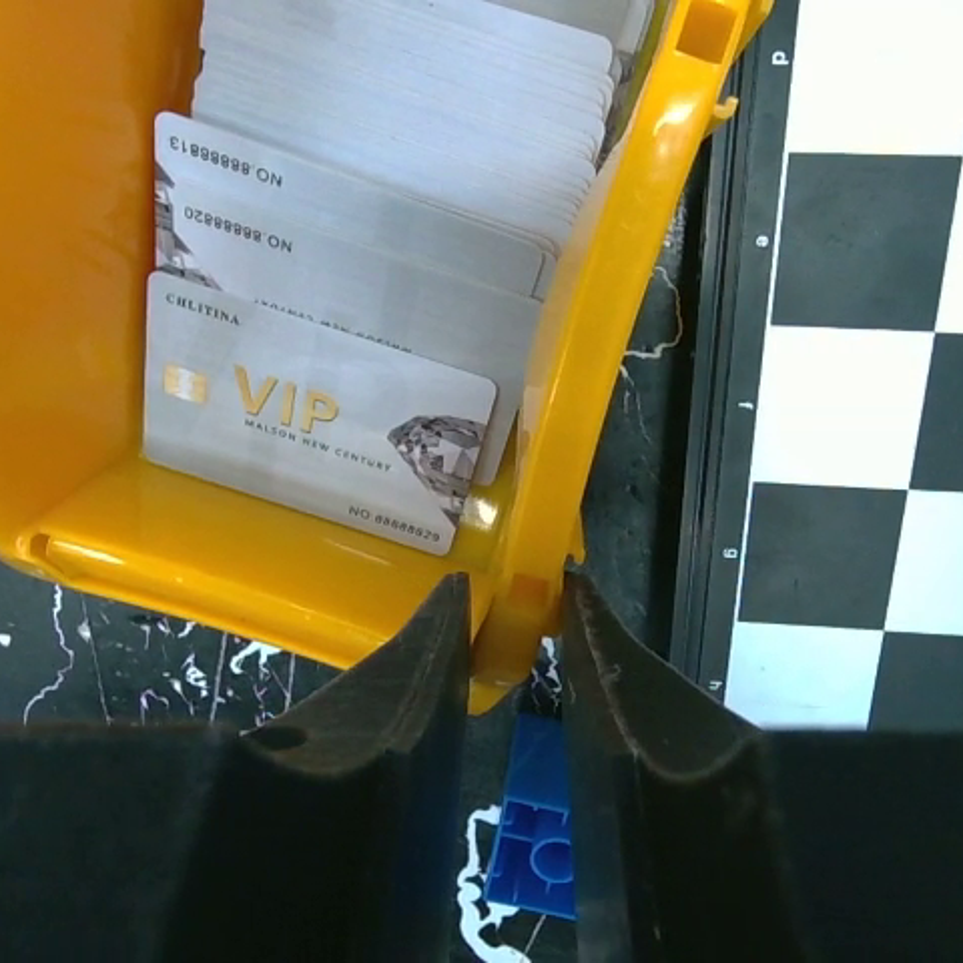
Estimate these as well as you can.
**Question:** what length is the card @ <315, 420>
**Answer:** It's 3.3 in long.

